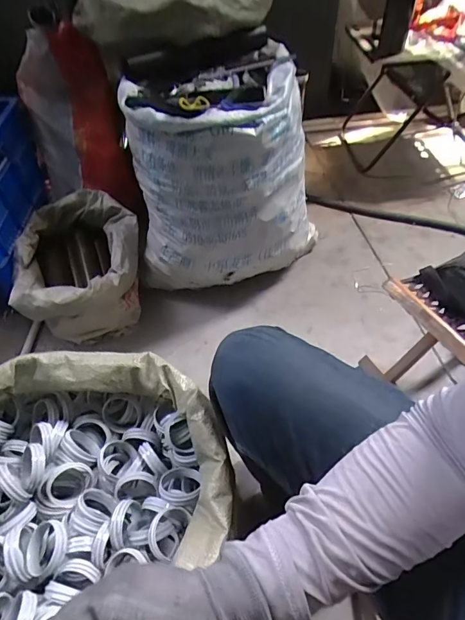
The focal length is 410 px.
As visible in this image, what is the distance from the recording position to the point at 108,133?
3.548ft

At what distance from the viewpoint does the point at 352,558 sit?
303 millimetres

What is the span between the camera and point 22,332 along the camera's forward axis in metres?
1.131

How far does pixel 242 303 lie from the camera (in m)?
1.138

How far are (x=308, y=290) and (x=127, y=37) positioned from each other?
0.789 metres

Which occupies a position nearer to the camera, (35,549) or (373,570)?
(373,570)

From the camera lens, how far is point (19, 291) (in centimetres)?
93.9

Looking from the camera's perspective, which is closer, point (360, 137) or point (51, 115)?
point (51, 115)

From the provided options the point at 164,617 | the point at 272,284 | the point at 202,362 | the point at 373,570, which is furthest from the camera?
the point at 272,284

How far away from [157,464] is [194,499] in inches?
3.10

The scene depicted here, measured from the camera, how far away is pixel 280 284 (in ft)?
3.774

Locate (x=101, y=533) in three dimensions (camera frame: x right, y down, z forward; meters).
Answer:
(-0.162, 0.276, 0.502)

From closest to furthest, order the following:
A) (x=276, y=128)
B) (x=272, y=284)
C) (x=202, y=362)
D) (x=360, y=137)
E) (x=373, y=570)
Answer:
(x=373, y=570)
(x=276, y=128)
(x=202, y=362)
(x=272, y=284)
(x=360, y=137)

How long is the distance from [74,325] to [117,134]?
52.1cm

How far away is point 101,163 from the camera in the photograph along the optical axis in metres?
1.096

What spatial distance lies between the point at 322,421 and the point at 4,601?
41.5cm

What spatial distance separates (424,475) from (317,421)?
117mm

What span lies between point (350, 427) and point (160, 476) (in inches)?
11.36

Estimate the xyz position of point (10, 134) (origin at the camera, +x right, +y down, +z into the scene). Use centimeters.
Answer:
(-60.2, -47.6, 110.4)

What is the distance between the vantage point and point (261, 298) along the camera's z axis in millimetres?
1132

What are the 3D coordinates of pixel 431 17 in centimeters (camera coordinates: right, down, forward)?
(55.7, -82.2, 114.2)

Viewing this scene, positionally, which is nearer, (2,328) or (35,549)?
(35,549)

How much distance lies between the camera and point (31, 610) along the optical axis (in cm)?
44.1
